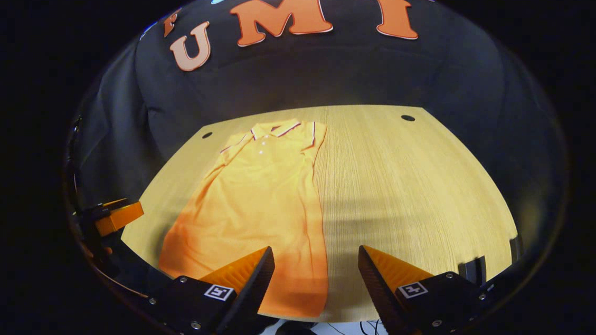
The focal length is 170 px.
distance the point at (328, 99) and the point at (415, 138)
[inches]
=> 15.6 in
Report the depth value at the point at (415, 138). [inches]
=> 15.2 in
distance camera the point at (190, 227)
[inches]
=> 11.0 in
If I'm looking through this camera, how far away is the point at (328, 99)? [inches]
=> 25.3 in
